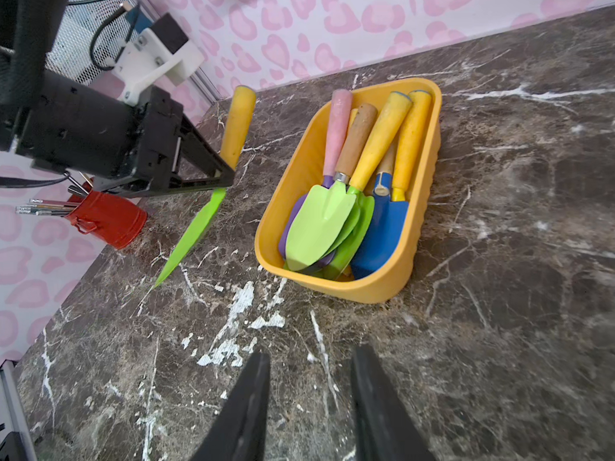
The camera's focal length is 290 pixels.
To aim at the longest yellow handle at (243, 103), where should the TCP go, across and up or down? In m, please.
0.061 to the left / 0.043 up

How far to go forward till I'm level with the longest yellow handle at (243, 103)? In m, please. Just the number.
0.225

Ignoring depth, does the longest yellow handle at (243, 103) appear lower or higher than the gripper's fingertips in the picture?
higher

